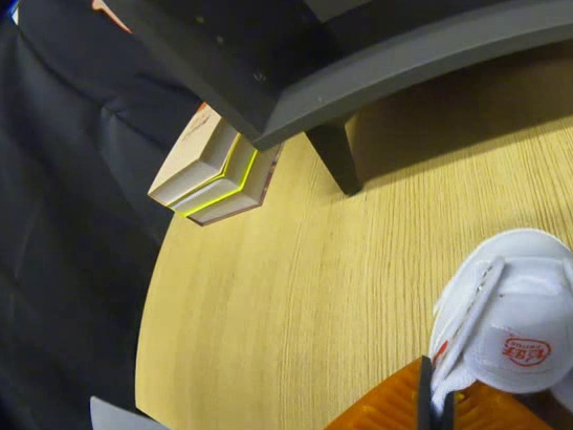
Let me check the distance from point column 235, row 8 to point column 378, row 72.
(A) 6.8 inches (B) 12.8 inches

(A) 6.8 inches

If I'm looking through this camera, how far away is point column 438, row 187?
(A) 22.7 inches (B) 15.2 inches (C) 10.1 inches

(C) 10.1 inches

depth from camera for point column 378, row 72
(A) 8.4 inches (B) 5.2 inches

(A) 8.4 inches

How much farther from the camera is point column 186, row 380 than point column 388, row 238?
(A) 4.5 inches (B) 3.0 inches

(A) 4.5 inches

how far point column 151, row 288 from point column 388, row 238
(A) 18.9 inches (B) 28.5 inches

(A) 18.9 inches

